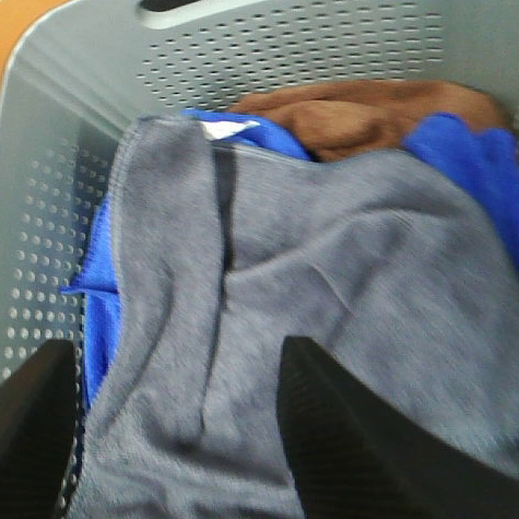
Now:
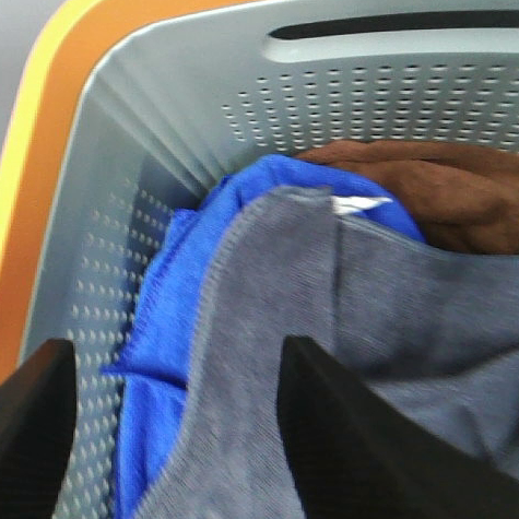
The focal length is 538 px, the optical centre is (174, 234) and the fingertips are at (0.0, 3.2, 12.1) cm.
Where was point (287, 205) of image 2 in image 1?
[158, 128]
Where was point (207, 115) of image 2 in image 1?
[128, 85]
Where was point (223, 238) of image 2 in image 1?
[117, 162]
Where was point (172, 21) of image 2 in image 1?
[62, 7]
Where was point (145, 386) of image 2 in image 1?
[99, 302]
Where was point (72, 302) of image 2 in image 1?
[20, 231]
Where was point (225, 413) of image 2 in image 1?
[145, 304]
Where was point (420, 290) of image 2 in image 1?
[299, 196]
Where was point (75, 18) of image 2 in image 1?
out of view
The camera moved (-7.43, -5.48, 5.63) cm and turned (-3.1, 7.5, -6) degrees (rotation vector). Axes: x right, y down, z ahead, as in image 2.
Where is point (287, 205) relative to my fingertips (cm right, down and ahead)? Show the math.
Same point in image 1: (158, 128)
Lens distortion: small
Corrected for the turn = (158, 128) rotated by (3.1, -7.5, 6) degrees = (99, 91)
Shift in x = 99 − 287 = -188 px
Pixels from centre = 99 − 174 = -75 px
Depth = (focal length × move right − pixels from centre × move ahead) ÷ shift = (538 × (-7.43) − (-75) × 5.63) ÷ (-188) = (-3997.34 − (-422.25)) ÷ (-188) = -3575.09 ÷ (-188) = 19.0 cm
Right of the camera = (x − centre x) × depth ÷ focal length = (287 − 174) × 19.0 ÷ 538 = 4.0 cm
Down from the camera = (y − centre y) × depth ÷ focal length = (205 − 234) × 19.0 ÷ 538 = -1.0 cm
From the fingertips = (right, down, depth) − fingertips = (4.0, -1.0, 19.0) − (0.0, 3.2, 12.1) = (4.0, -4.2, 6.9) cm
Between the fingers? no
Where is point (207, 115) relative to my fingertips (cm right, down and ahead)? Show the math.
Same point in image 1: (128, 85)
Lens distortion: small
Corrected for the turn = (128, 85) rotated by (3.1, -7.5, 6) degrees = (73, 42)
Shift in x = 73 − 207 = -134 px
Pixels from centre = 73 − 174 = -101 px
Depth = (focal length × move right − pixels from centre × move ahead) ÷ shift = (538 × (-7.43) − (-101) × 5.63) ÷ (-134) = (-3997.34 − (-568.63)) ÷ (-134) = -3428.71 ÷ (-134) = 25.6 cm
Right of the camera = (x − centre x) × depth ÷ focal length = (207 − 174) × 25.6 ÷ 538 = 1.6 cm
Down from the camera = (y − centre y) × depth ÷ focal length = (115 − 234) × 25.6 ÷ 538 = -5.7 cm
From the fingertips = (right, down, depth) − fingertips = (1.6, -5.7, 25.6) − (0.0, 3.2, 12.1) = (1.6, -8.9, 13.5) cm
Between the fingers? no
